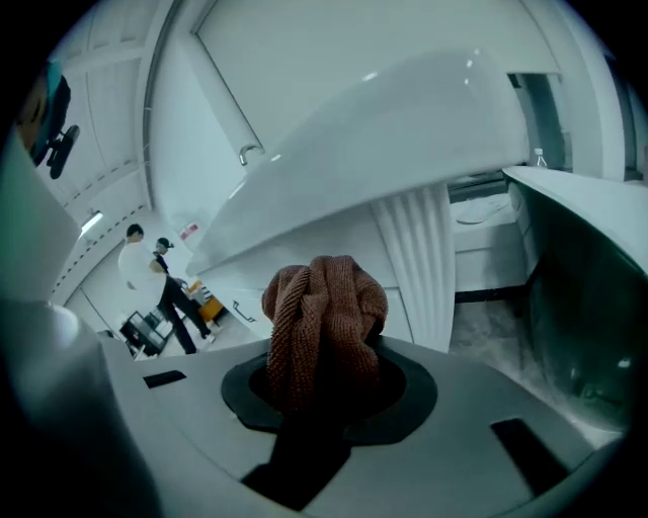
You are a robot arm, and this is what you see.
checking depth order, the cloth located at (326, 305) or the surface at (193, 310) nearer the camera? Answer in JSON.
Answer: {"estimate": "cloth located at (326, 305)"}
